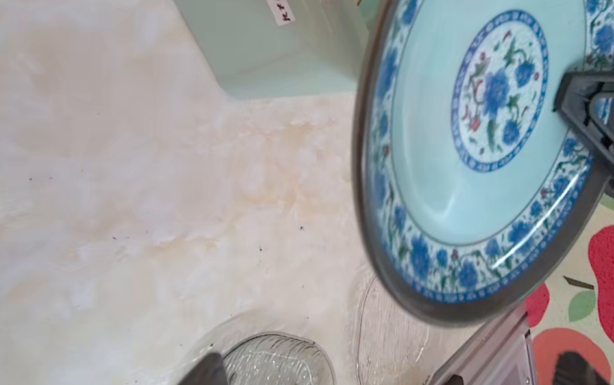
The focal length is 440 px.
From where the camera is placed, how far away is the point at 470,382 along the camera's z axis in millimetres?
607

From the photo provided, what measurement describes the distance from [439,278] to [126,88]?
0.275 meters

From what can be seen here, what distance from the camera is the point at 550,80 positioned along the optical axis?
0.492 feet

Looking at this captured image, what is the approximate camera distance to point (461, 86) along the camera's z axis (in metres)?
0.127

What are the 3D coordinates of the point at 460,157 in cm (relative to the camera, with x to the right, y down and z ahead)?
(5.2, -1.1, 13.9)

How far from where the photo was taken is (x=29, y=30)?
0.993 ft

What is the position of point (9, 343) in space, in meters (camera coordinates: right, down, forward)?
(-0.167, 0.078, 0.311)

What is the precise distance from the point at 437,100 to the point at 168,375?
12.29 inches

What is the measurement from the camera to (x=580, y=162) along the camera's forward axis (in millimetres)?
172

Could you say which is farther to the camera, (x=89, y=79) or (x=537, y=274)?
(x=89, y=79)

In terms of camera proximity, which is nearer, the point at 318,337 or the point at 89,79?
the point at 89,79

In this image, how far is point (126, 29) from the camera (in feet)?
1.097

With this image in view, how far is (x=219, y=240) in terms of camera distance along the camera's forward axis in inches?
15.13

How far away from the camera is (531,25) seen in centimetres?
13.3

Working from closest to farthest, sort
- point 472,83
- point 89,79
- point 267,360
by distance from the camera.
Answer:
1. point 472,83
2. point 89,79
3. point 267,360

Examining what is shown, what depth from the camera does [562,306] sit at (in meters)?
0.660

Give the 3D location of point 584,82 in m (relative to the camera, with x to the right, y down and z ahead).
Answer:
(0.111, -0.041, 0.153)

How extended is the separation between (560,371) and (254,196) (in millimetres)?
329

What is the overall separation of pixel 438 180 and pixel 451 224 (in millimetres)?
19

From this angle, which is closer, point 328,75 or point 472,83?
point 472,83

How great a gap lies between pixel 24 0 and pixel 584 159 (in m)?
0.337

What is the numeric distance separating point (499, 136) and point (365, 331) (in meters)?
0.371

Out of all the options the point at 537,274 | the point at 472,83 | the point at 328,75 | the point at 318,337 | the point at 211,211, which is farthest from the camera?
the point at 318,337
